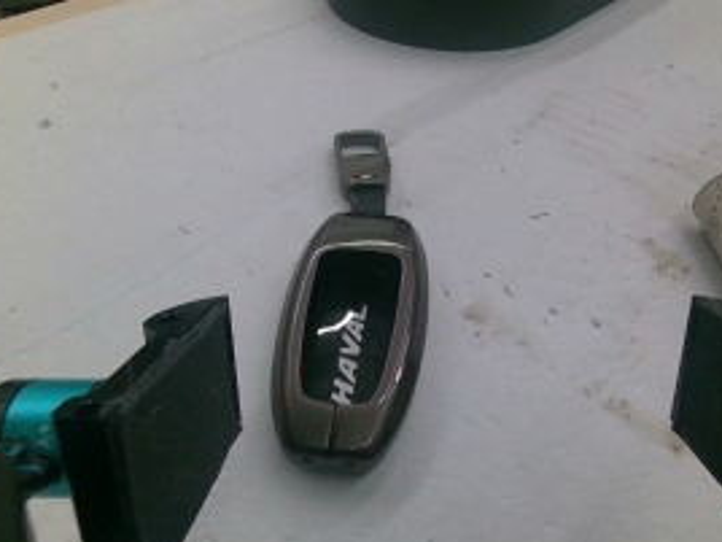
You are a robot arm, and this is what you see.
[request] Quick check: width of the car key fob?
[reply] About 3.9 centimetres.
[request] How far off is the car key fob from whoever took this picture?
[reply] About 16.2 centimetres.
